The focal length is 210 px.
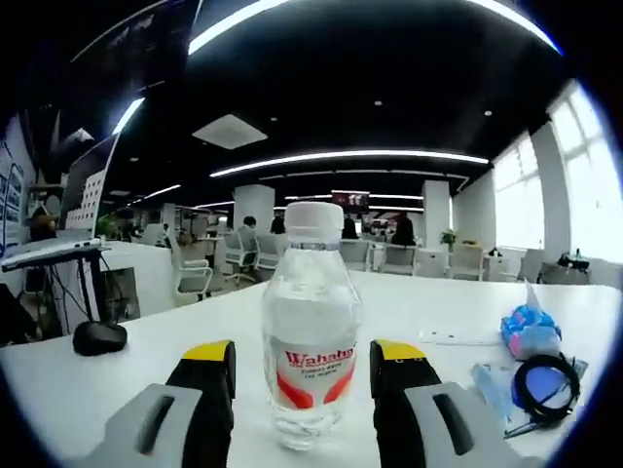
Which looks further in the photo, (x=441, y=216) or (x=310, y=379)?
(x=441, y=216)

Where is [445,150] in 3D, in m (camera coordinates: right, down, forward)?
(2.799, -1.946, 3.137)

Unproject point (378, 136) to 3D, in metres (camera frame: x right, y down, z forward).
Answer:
(1.285, -2.002, 3.180)

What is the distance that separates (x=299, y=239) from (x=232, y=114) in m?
3.360

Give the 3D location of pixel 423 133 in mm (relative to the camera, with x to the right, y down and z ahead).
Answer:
(2053, -1997, 2784)

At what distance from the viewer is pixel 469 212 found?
3.899 meters

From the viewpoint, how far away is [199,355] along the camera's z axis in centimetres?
8.1

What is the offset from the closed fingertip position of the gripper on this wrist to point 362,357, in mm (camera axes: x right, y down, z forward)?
(78, 99, 120)

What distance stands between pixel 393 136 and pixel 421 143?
1.987 ft

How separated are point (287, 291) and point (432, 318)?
0.380 meters

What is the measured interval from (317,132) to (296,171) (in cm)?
137.8

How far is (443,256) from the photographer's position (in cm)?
245.7

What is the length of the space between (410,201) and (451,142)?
2.088 metres

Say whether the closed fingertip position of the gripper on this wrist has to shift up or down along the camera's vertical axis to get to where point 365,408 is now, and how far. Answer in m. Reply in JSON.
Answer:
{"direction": "down", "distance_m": 0.107}

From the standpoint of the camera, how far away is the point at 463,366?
17.8 cm

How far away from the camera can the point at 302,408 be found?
106 mm

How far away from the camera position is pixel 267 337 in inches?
4.39

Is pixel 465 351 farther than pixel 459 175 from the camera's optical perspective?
No

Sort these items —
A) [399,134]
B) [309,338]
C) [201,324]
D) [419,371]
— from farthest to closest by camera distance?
[399,134], [201,324], [309,338], [419,371]

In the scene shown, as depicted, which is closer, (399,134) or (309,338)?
(309,338)

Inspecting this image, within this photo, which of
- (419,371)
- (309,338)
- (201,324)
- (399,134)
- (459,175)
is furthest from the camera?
(459,175)

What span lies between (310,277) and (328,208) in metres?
0.039

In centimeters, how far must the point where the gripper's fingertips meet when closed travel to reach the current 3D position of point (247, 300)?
38.0

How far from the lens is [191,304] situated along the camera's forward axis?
405mm

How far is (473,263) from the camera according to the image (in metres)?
2.155

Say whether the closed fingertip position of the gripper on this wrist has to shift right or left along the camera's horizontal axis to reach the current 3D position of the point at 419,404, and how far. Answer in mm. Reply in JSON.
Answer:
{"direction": "right", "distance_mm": 38}

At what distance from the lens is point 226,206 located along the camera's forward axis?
4763mm
